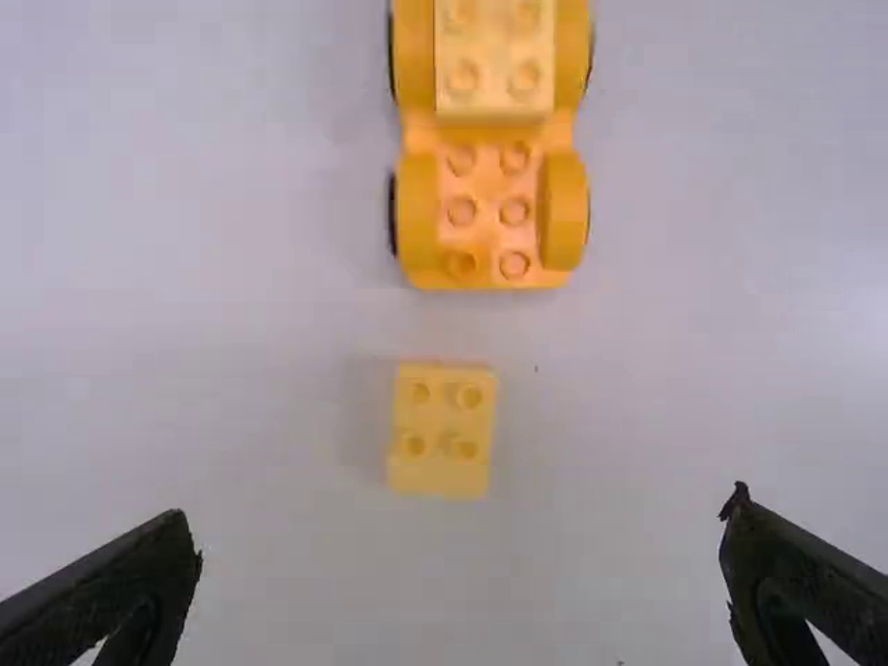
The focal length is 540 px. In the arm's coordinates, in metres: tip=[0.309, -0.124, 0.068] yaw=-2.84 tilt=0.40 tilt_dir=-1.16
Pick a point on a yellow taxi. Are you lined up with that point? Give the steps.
Yellow taxi: pixel (489, 224)
Where the gripper would land: (470, 428)
Error right in the image ≈ 0.007 m
Error up in the image ≈ 0.065 m
Image right, in the arm's axes = (cos(yaw), sin(yaw)) = (cos(-2.84), sin(-2.84)) = (-0.955, -0.297)
Image up, in the arm's axes = (-sin(yaw), cos(yaw)) = (0.297, -0.955)
Move = error right × image right + error up × image up = 0.007 × (-0.955, -0.297) + 0.065 × (0.297, -0.955) = (0.013, -0.064) m
Goal = tip + move = (0.309, -0.124) + (0.013, -0.064) = (0.322, -0.188) m
Length of the move = √(0.013² + (-0.064)²) = 0.065 m
Lined up (within 0.02 m)? 0.065 ≥ 0.02, so no
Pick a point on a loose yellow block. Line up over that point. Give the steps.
Loose yellow block: pixel (441, 434)
Where the gripper would land: (470, 428)
Error right in the image ≈ -0.009 m
Error up in the image ≈ -0.002 m
Image right, in the arm's axes = (cos(yaw), sin(yaw)) = (cos(-2.84), sin(-2.84)) = (-0.955, -0.297)
Image up, in the arm's axes = (-sin(yaw), cos(yaw)) = (0.297, -0.955)
Move = error right × image right + error up × image up = -0.009 × (-0.955, -0.297) + (-0.002) × (0.297, -0.955) = (0.008, 0.005) m
Goal = tip + move = (0.309, -0.124) + (0.008, 0.005) = (0.317, -0.119) m
Length of the move = √(0.008² + 0.005²) = 0.009 m
Lined up to begin with (within 0.02 m)? 0.009 < 0.02, so yes
